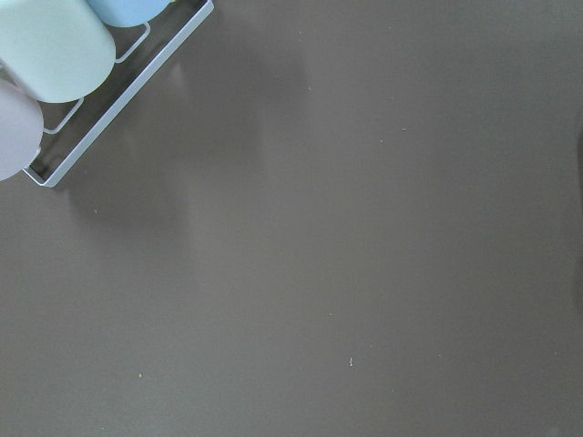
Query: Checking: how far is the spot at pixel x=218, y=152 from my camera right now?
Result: 37.5 centimetres.
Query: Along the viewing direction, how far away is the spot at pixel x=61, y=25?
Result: 25.6 centimetres.
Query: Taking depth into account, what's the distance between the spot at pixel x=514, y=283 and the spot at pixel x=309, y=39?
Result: 27.5 centimetres.
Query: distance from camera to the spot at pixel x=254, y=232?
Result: 37.0 centimetres.
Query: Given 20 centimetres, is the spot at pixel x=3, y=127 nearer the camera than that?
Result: No.
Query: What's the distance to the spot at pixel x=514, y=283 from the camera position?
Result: 35.6 centimetres.
